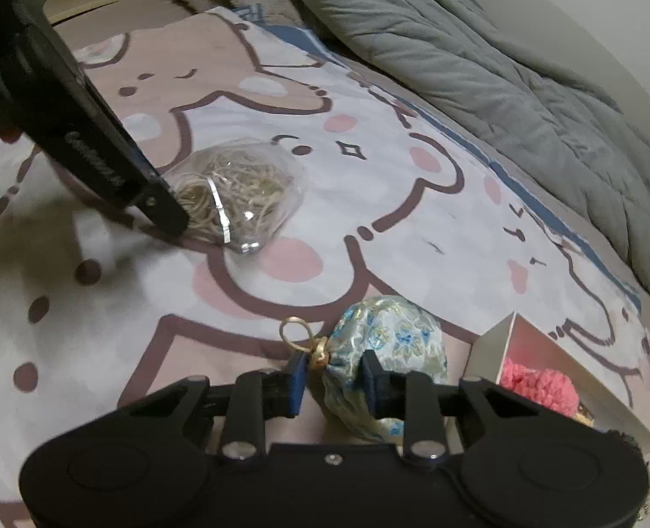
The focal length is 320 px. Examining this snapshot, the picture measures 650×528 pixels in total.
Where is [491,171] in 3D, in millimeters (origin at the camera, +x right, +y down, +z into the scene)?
(223, -128, 382)

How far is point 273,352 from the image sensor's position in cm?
17.7

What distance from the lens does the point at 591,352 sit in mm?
263

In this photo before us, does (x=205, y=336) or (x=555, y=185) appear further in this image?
(x=555, y=185)

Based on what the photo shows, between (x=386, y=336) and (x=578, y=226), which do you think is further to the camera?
(x=578, y=226)

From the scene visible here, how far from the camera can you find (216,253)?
0.204m

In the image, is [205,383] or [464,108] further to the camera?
[464,108]

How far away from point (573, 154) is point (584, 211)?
0.388 feet

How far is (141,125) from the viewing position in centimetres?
26.2

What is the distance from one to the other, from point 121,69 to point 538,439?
0.515 metres

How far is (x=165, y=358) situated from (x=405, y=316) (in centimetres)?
14.1

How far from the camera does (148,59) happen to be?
336mm

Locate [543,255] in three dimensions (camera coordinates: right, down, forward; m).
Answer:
(0.270, -0.014, 0.332)

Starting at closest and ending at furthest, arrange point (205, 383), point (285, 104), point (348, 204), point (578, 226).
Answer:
point (205, 383), point (348, 204), point (285, 104), point (578, 226)

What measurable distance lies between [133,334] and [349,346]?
0.121 meters

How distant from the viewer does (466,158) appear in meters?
0.384

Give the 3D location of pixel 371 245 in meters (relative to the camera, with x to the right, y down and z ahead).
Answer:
(0.037, -0.015, 0.253)

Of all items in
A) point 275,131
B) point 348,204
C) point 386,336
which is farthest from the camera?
point 275,131

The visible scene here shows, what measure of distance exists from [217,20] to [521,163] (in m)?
0.599

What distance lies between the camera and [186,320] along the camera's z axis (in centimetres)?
17.2

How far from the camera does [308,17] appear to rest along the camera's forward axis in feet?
1.755

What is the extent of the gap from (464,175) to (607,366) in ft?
0.984

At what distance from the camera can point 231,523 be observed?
3.6 cm
